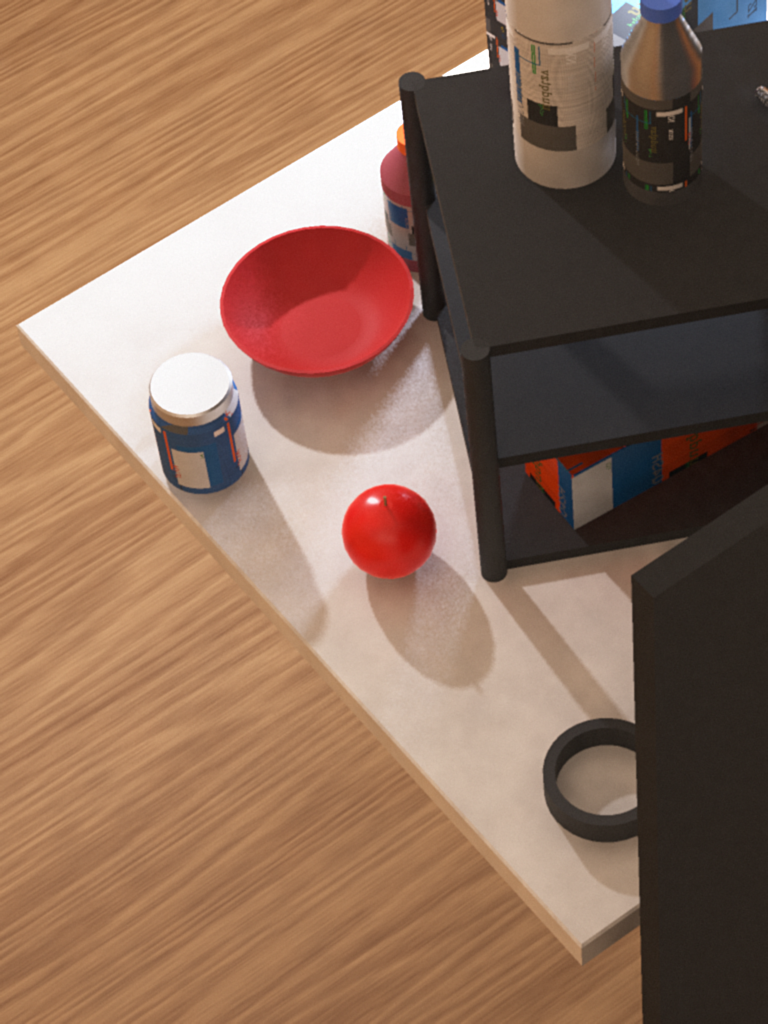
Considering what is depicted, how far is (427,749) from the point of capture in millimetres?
2320

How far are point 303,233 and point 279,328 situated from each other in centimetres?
8.5

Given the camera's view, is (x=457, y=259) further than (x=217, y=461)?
No

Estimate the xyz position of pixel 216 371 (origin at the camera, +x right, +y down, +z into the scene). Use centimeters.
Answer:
(-13.3, -11.1, 242.6)

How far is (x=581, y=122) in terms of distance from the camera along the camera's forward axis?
7.321 feet

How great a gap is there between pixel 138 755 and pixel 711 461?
104.2cm

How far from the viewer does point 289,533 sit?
245.3cm

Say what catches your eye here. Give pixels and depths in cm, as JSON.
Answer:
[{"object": "jar", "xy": [198, 423], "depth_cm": 241.0}, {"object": "bowl", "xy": [317, 300], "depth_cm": 259.4}]

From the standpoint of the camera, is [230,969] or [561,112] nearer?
[561,112]

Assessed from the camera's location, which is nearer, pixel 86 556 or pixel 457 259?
pixel 457 259

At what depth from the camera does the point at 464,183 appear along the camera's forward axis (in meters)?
2.296

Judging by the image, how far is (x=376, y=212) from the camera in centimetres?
265.5

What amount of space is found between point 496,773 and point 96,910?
0.986 m

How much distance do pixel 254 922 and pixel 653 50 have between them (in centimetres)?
129.5

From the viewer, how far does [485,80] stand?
7.741 feet

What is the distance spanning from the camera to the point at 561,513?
2.426 meters

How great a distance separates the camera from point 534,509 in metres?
2.434

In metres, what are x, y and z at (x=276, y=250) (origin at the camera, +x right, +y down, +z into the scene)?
(-0.091, -0.221, 2.595)
